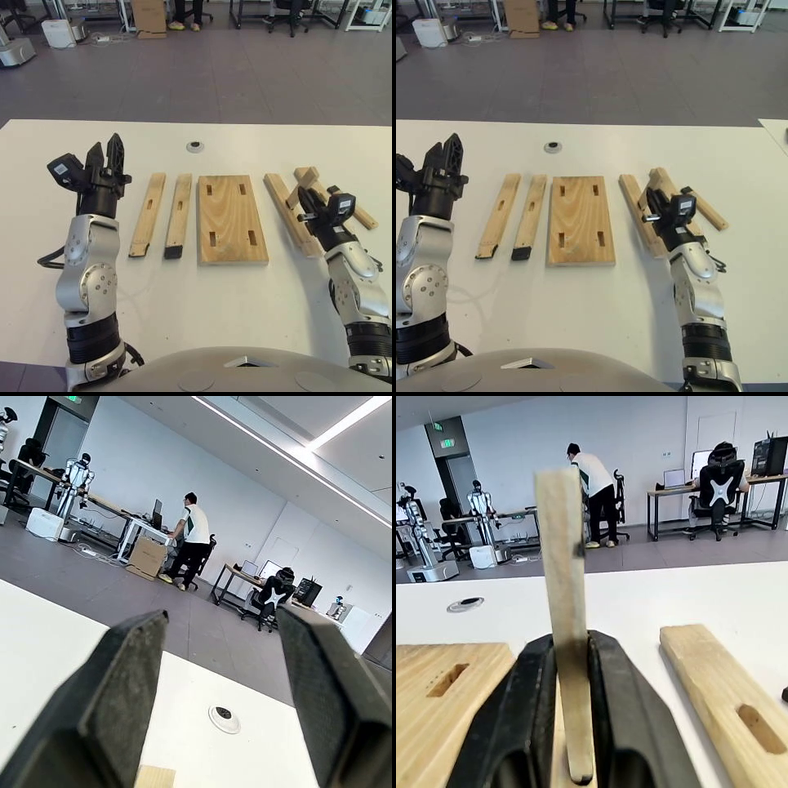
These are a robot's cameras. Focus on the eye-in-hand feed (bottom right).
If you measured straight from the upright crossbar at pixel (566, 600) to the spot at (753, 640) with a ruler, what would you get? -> 22.6 centimeters
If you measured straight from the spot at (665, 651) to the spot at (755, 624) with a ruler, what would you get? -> 10.8 centimeters
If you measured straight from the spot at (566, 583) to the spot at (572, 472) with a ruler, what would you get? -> 3.3 centimeters
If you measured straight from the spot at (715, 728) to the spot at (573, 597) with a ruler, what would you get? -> 11.8 centimeters
